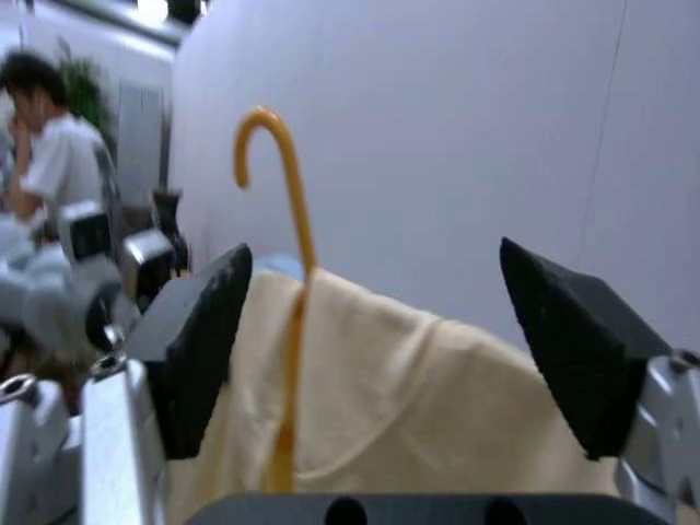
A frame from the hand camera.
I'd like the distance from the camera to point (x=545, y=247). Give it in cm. 53.0 centimetres.
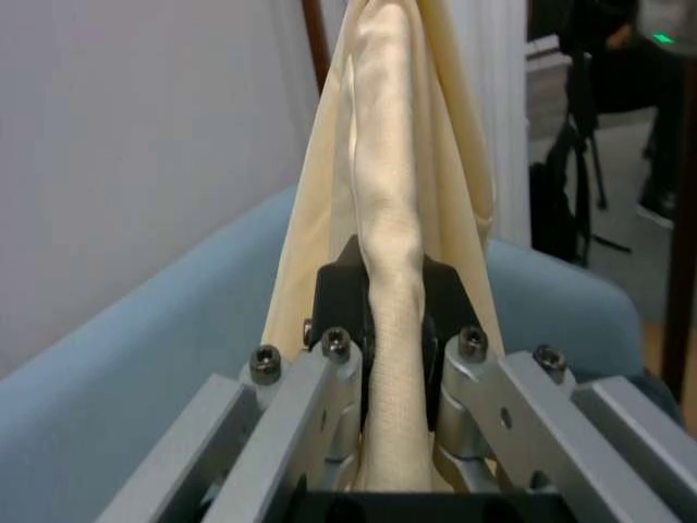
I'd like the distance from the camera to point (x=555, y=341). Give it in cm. 62.8 centimetres.
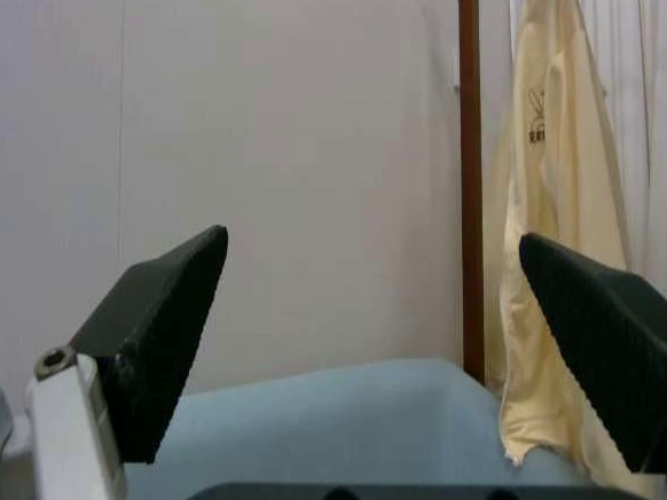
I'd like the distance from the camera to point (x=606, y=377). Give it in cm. 9.1 centimetres.
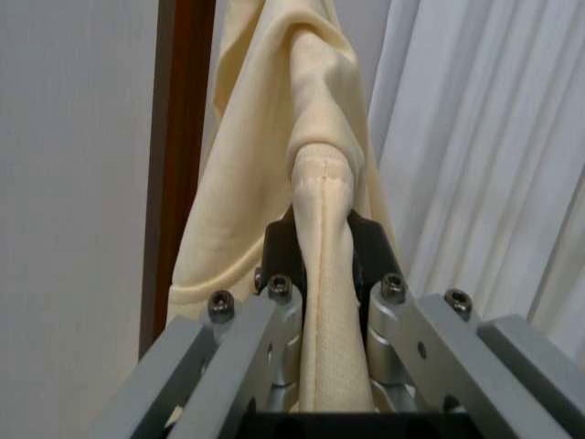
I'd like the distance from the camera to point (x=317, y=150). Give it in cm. 11.4 centimetres.
